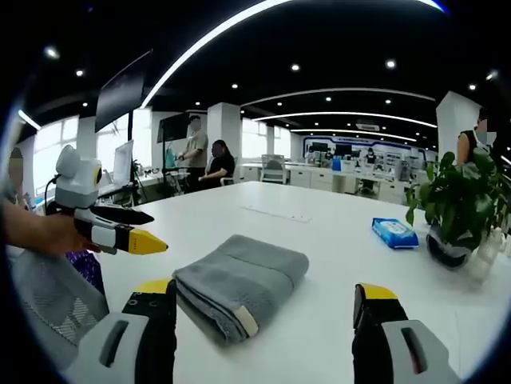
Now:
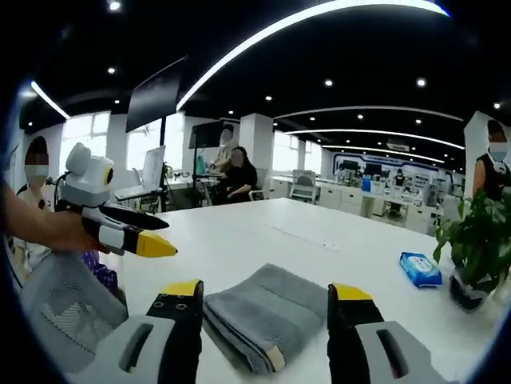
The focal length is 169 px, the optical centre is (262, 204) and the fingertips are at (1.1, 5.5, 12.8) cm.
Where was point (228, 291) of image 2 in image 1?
[197, 263]
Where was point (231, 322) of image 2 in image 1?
[199, 289]
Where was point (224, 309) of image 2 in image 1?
[193, 279]
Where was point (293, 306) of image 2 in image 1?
[262, 270]
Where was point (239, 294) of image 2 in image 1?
[207, 264]
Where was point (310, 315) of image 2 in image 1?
[280, 278]
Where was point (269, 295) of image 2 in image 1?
[237, 262]
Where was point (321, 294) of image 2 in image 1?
[291, 257]
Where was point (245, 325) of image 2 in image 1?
[213, 290]
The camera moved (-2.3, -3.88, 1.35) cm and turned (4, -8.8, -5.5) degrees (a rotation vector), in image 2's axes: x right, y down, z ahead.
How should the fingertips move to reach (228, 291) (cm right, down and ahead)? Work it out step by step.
Same point in image 1: (197, 263)
Lens distortion: too large to triangulate
Depth by eye ~ 25.9 cm
Right of the camera ~ -5.9 cm
Down from the camera ~ 15.0 cm
Offset = (right, down, depth) - fingertips = (-5.9, 15.0, 25.9) - (1.1, 5.5, 12.8) = (-7.0, 9.5, 13.1) cm
Between the fingers? no
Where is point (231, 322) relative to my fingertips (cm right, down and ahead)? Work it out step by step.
Same point in image 1: (199, 289)
Lens distortion: too large to triangulate
Depth by eye ~ 18.5 cm
Right of the camera ~ -4.2 cm
Down from the camera ~ 16.0 cm
Offset = (right, down, depth) - fingertips = (-4.2, 16.0, 18.5) - (1.1, 5.5, 12.8) = (-5.3, 10.5, 5.7) cm
Between the fingers? no
